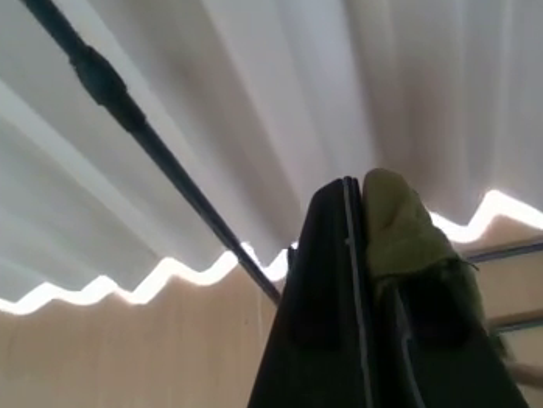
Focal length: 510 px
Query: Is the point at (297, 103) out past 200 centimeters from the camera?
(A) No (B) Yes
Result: A
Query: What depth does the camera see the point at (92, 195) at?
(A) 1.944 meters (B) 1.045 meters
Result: B
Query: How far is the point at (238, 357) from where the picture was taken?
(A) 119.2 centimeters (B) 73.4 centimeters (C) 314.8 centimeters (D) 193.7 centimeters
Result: A
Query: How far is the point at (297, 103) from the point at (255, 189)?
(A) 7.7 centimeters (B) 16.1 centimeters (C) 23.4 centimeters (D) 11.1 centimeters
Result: C
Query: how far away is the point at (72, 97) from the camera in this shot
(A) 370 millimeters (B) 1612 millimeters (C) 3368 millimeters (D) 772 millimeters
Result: D
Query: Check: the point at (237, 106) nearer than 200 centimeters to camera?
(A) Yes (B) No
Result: A
